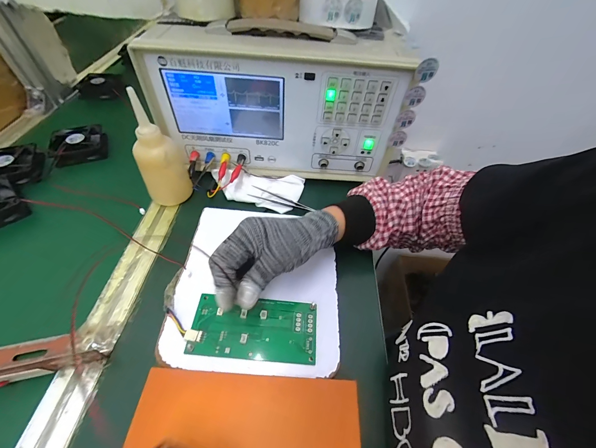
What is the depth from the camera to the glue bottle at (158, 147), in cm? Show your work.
Edges: (131, 86), (179, 204)
Real size parallel to the image plane: about 17.7 cm
Apparent size = sqrt((179 - 131)^2 + (204 - 86)^2) = 127 px
Focal length: about 270 px
Depth = focal length * real size / apparent size = 270 * 17.7 / 127 = 37.6 cm
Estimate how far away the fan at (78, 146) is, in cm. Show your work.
Edges: (48, 152), (108, 140)
Real size parallel to the image plane: about 11.1 cm
Apparent size = sqrt((108 - 48)^2 + (152 - 140)^2) = 61 px
Depth = focal length * real size / apparent size = 270 * 11.1 / 61 = 49.1 cm
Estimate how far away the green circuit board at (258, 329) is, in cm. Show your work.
Edges: (186, 331), (315, 343)
Real size parallel to the image plane: about 14.2 cm
Apparent size = sqrt((315 - 186)^2 + (343 - 331)^2) = 130 px
Depth = focal length * real size / apparent size = 270 * 14.2 / 130 = 29.5 cm
